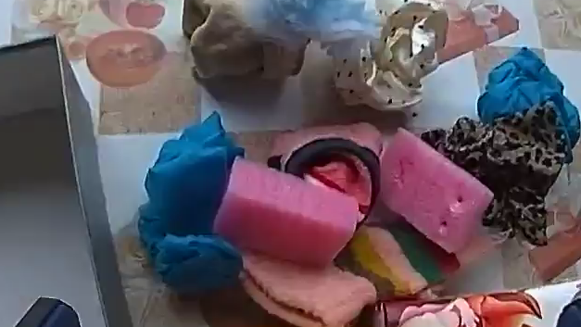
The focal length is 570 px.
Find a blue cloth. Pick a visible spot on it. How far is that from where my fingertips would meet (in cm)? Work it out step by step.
Where the fingertips would meet: pixel (315, 290), depth ≈ 13.1 cm
Blue cloth: pixel (189, 256), depth ≈ 28.0 cm
Forward = object depth − fingertip depth = 28.0 − 13.1 = 14.9 cm
Right of the fingertips ≈ -6.4 cm
Down from the fingertips ≈ 2.3 cm
Straight-line distance = √(forward² + right² + down²) = √(14.9² + (-6.4)² + 2.3²) = 16.4 cm
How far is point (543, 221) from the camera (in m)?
0.331
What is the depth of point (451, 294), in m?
0.360
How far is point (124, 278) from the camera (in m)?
0.323
